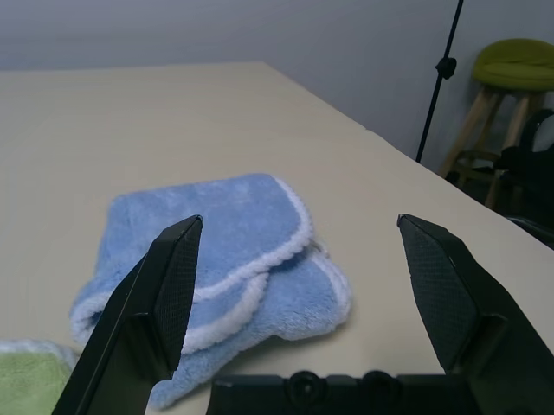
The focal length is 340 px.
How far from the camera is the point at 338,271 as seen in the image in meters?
0.22

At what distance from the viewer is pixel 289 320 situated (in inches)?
7.39

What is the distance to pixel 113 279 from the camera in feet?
0.54

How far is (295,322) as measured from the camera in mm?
190

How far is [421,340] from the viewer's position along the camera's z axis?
0.700ft

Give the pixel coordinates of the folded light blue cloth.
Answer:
(216, 269)

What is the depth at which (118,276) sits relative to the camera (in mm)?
167
